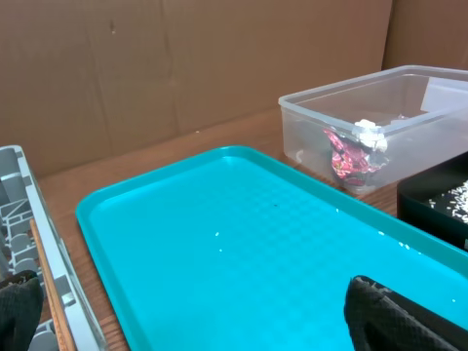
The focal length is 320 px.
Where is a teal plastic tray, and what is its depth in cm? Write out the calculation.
Location: (231, 244)
Endpoints: (90, 249), (454, 247)
Size in pixels = sqrt((454 - 90)^2 + (249 - 247)^2) = 364 px
Actual size: about 37.3 cm
Distance from the camera = focal length * actual size / size in pixels = 320 * 37.3 / 364 = 32.8 cm
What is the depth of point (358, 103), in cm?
58.3
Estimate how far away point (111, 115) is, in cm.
60.3
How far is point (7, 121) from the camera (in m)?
0.523
